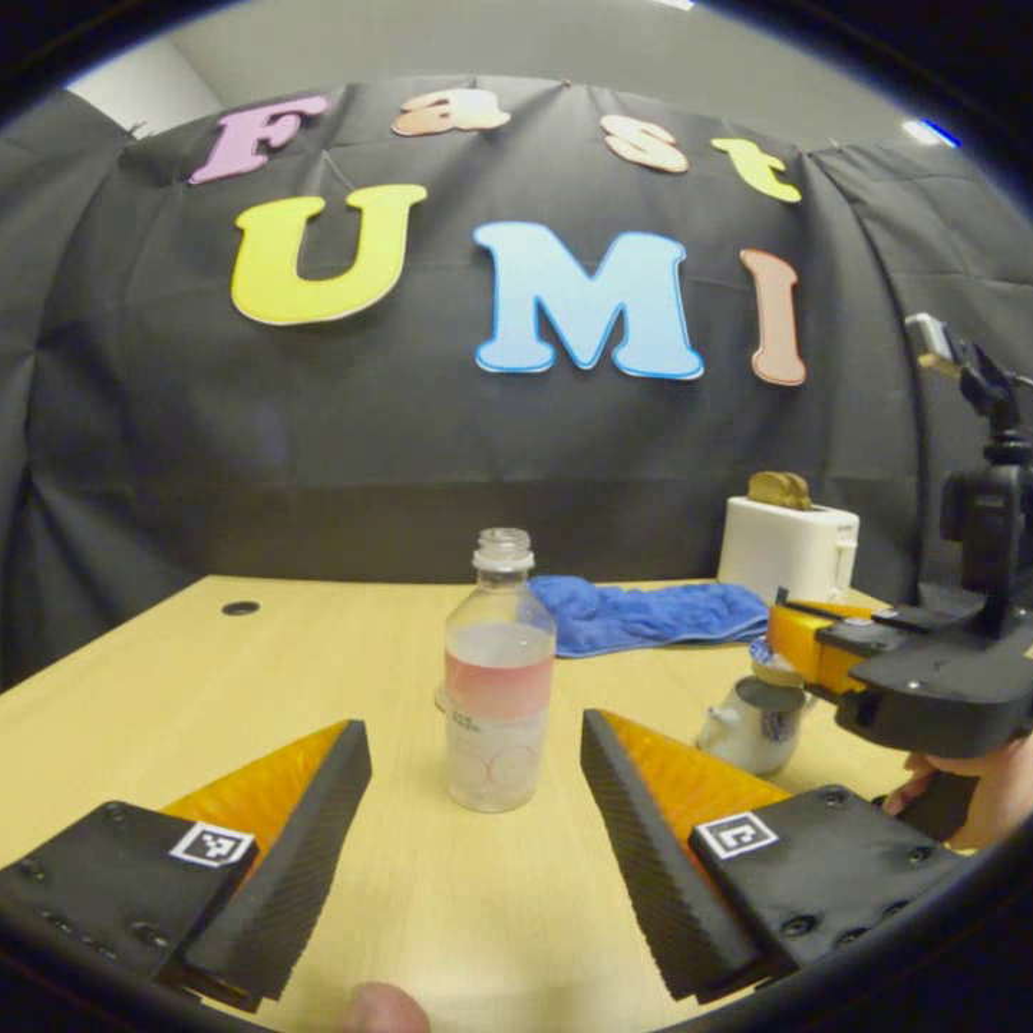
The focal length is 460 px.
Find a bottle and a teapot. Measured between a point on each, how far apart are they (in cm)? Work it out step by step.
Bottle: at (498, 689), depth ≈ 23.5 cm
Teapot: at (753, 723), depth ≈ 25.6 cm
Difference in the image plane ≈ 20.4 cm
Depth difference = 25.6 - 23.5 = 2.1 cm
Straight-line distance = √(difference in the image plane² + depth difference²) = √(20.4² + 2.1²) = 20.5 cm
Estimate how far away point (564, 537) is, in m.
0.735
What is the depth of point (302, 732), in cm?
35.3
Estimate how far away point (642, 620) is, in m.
0.537
